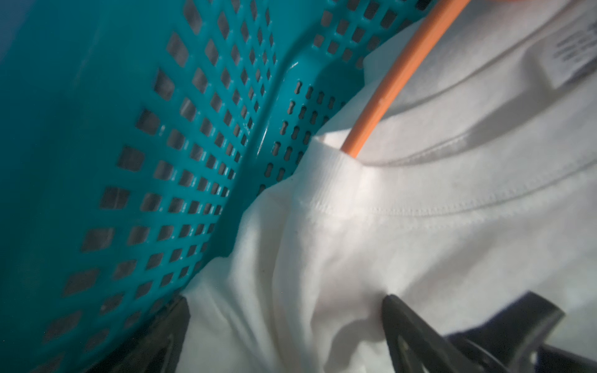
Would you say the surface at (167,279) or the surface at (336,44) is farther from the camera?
the surface at (336,44)
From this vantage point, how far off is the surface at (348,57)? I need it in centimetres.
14.2 centimetres
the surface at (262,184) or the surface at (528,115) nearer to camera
the surface at (528,115)
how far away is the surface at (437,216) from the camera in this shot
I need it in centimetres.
8.4 centimetres
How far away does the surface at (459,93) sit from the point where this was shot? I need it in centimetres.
8.2 centimetres
